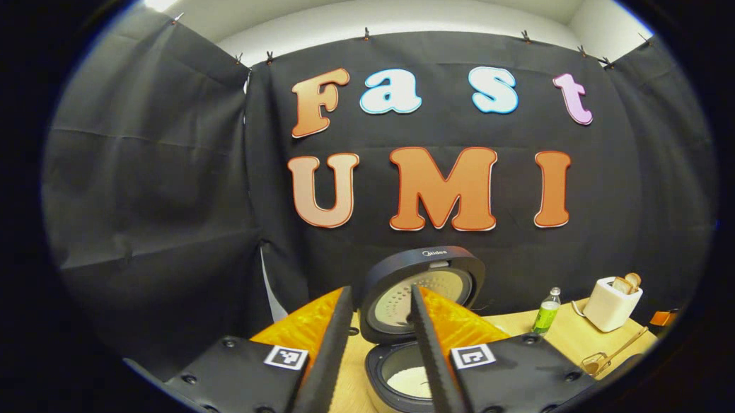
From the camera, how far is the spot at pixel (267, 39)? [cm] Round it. Around 92 centimetres
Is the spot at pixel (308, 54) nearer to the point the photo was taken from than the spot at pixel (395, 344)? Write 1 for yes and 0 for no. 0
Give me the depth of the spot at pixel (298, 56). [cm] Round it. Around 88 centimetres
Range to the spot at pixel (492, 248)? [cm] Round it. Around 69 centimetres
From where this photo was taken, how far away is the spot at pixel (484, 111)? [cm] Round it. Around 67 centimetres
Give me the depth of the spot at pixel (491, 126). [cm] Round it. Around 67 centimetres
